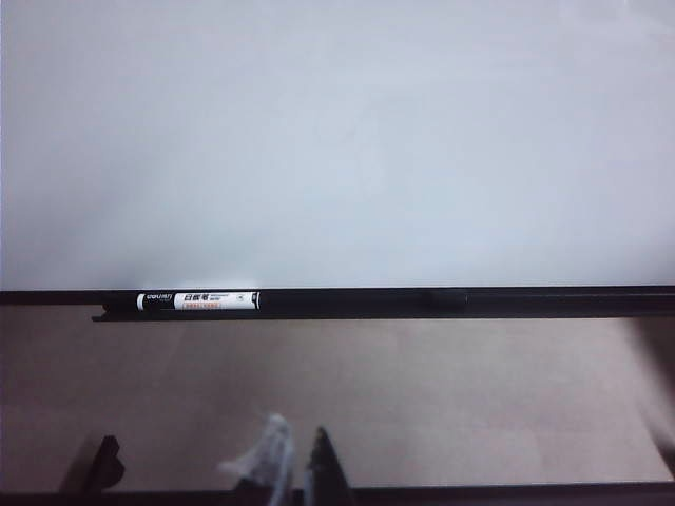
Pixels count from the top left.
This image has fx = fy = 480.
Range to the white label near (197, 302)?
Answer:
About 16.7 inches
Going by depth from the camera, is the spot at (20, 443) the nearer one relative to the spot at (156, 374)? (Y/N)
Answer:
Y
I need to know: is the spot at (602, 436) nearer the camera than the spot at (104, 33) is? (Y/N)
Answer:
N
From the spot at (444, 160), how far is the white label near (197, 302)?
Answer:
About 9.6 inches
